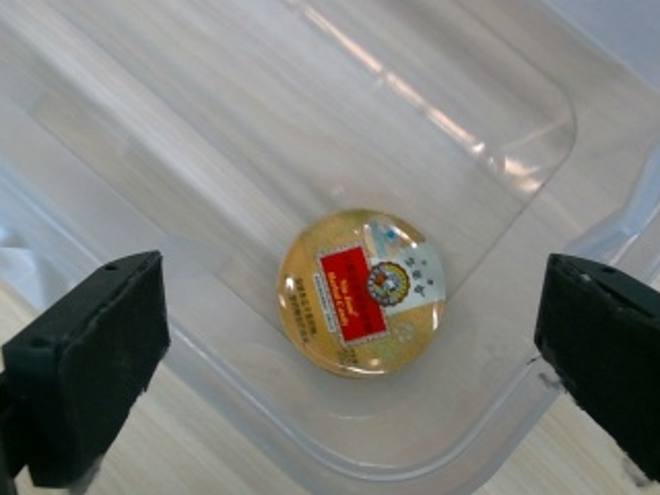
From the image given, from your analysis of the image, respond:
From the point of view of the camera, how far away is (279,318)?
209 millimetres

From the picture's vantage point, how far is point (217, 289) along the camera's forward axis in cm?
20.9

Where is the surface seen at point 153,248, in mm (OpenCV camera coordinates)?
(-84, 0, 209)

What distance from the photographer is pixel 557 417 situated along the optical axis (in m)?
0.21

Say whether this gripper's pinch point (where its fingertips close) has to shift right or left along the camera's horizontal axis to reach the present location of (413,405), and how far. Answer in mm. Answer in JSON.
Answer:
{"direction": "right", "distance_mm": 34}

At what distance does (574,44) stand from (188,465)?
271 millimetres

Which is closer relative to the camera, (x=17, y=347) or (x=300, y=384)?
(x=17, y=347)

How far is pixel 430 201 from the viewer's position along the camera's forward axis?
0.21 meters

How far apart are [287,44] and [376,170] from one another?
0.245 ft

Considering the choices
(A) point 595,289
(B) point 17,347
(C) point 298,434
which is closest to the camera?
(B) point 17,347

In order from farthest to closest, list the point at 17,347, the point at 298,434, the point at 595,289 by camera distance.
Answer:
the point at 298,434 > the point at 595,289 > the point at 17,347

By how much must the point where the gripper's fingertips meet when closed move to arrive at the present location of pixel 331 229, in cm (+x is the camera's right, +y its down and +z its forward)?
(-0.4, -1.4, 7.2)

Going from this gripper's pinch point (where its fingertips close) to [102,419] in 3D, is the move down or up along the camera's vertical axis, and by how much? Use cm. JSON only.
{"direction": "down", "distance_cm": 2.1}

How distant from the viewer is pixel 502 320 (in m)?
0.21

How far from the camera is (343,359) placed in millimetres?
182

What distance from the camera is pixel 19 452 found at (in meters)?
0.06

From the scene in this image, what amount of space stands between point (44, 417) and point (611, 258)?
9.08 inches

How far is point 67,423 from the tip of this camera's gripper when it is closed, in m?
0.07

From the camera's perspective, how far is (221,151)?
0.21 m

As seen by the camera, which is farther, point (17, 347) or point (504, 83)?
point (504, 83)

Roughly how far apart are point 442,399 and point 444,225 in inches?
3.18

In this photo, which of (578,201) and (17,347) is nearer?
(17,347)

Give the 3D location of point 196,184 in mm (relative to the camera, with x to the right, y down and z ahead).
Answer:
(-63, -30, 211)

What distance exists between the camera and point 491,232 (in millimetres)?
213

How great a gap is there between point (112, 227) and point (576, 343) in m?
0.20

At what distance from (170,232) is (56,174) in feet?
0.20

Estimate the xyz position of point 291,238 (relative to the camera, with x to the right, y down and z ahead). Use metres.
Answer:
(-0.018, -0.004, 0.211)
